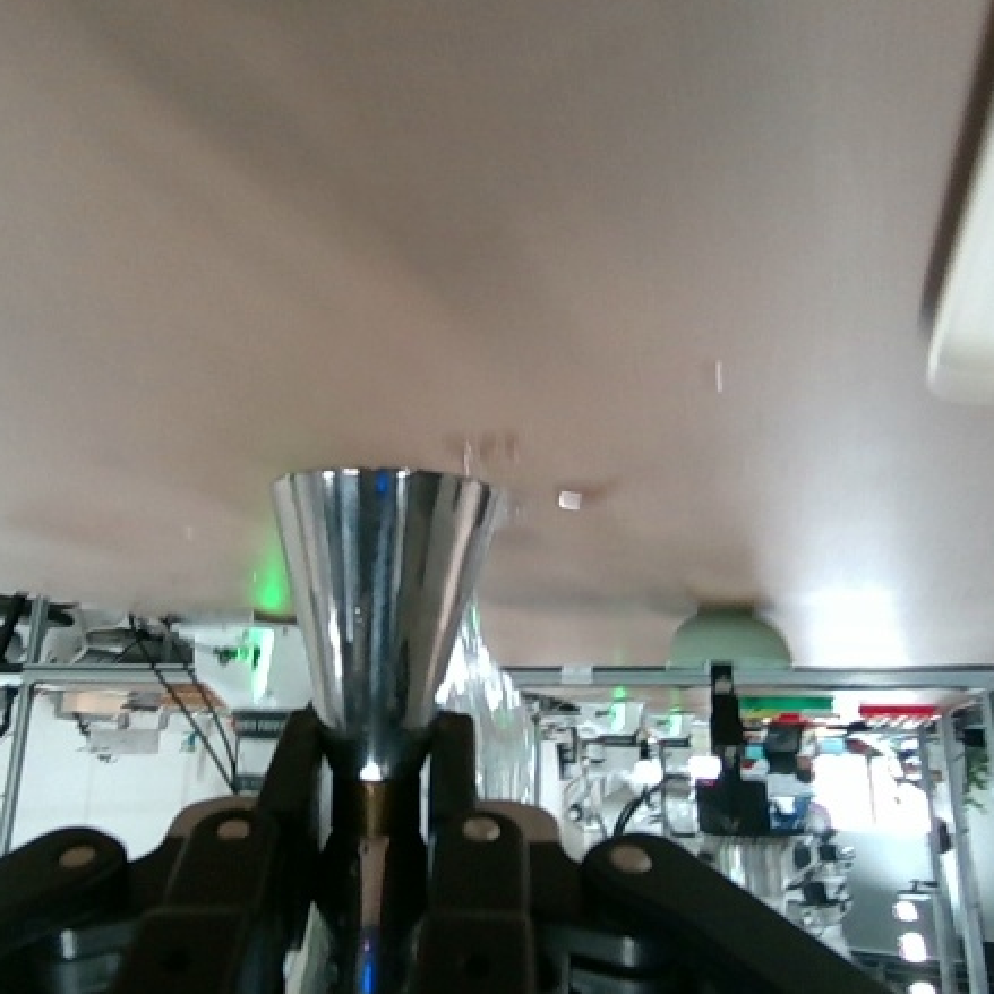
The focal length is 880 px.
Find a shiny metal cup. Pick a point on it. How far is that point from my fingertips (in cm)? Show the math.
Where the fingertips would meet: at (377, 796), depth ~ 16.4 cm
Shiny metal cup: at (383, 544), depth ~ 13.4 cm
Forward = object depth - fingertip depth = 13.4 - 16.4 = -3.0 cm
Right of the fingertips ~ 0.3 cm
Down from the fingertips ~ -5.0 cm
Straight-line distance = sqrt(forward**2 + right**2 + down**2) = sqrt((-3.0)**2 + 0.3**2 + (-5.0)**2) = 5.8 cm
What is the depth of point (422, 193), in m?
0.23
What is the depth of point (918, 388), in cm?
34.3
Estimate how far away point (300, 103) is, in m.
0.20
